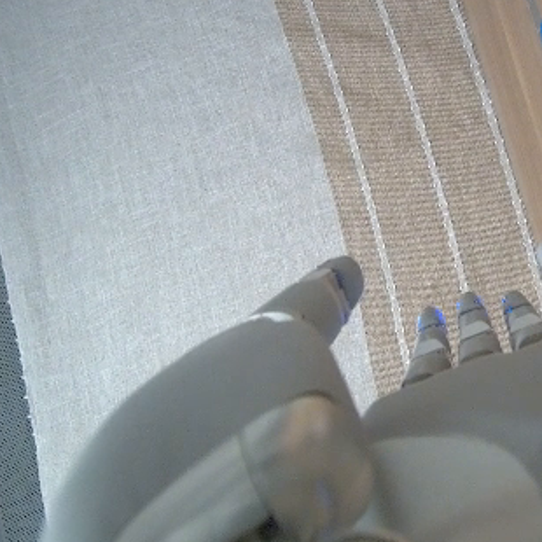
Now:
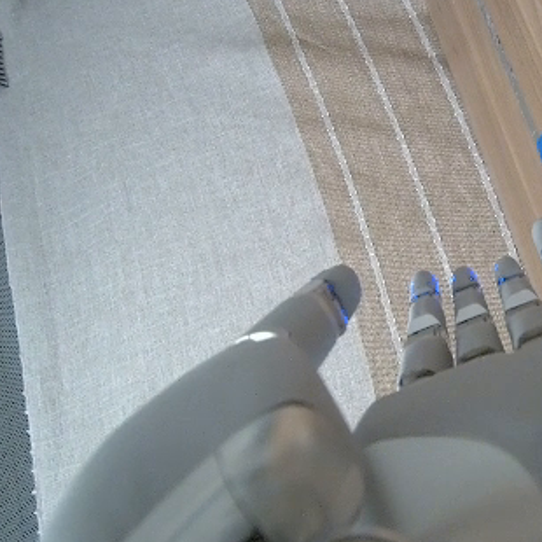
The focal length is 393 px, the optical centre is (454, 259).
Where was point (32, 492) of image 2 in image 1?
[24, 397]
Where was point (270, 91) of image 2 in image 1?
out of view
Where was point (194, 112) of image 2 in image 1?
[172, 12]
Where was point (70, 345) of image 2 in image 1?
[53, 257]
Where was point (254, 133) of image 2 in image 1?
[238, 39]
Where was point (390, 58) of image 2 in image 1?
out of view
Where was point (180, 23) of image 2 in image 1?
out of view
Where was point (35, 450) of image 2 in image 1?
[24, 358]
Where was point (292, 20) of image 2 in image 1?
out of view
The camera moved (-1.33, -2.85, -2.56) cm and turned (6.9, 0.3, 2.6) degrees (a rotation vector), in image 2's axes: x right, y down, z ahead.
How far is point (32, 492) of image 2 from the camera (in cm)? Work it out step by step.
Match in image 1: (24, 397)
Lens distortion: small, but non-square pixels can throw off triangulation
Depth ~ 60.3 cm
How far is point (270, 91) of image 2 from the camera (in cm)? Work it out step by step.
Match in image 1: out of view, so can't triangulate
Depth ~ 70.5 cm
